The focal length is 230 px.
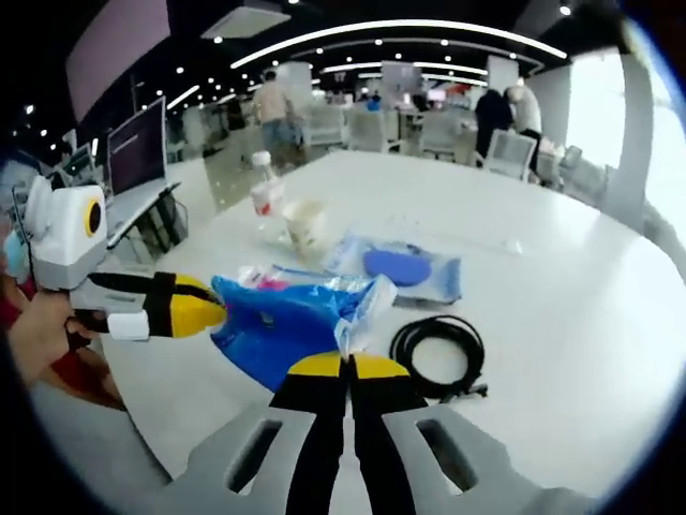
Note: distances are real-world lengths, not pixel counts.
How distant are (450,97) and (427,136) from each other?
9.574ft

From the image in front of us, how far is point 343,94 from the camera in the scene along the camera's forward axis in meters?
2.70

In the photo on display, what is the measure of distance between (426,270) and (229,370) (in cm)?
30.5

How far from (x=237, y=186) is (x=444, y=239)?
11.365ft

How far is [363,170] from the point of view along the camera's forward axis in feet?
2.53

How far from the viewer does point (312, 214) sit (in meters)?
0.38

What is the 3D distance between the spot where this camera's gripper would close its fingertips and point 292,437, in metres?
0.09

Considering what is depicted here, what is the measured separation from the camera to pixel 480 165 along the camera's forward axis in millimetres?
1852

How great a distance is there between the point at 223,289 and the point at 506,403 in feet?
0.98

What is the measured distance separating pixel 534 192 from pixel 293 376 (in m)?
0.95

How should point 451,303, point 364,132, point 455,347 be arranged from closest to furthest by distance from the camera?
point 455,347 < point 451,303 < point 364,132

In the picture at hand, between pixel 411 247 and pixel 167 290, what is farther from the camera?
pixel 411 247

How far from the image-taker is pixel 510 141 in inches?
53.93

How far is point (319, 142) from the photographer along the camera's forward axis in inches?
101.98

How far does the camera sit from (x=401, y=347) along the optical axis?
238mm

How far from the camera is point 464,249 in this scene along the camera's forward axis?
1.252ft

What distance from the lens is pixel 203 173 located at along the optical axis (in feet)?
5.15

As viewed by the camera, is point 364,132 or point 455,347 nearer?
point 455,347

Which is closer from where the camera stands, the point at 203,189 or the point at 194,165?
the point at 194,165

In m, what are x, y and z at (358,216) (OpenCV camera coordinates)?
(0.025, -0.081, 0.495)

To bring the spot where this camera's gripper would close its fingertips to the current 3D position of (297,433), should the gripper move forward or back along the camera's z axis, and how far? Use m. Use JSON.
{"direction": "back", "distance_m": 0.080}

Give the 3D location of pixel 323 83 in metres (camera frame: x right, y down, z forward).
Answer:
(-0.350, -2.474, 2.625)

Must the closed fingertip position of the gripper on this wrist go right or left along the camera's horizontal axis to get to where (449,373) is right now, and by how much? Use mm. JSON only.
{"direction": "right", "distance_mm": 102}

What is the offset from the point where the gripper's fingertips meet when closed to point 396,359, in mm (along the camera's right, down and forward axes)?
(43, 64, 102)

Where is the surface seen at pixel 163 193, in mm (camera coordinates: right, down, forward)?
(-454, -147, 412)

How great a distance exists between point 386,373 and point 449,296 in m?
0.23

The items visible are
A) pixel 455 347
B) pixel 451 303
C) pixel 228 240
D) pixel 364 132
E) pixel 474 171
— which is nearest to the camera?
pixel 455 347
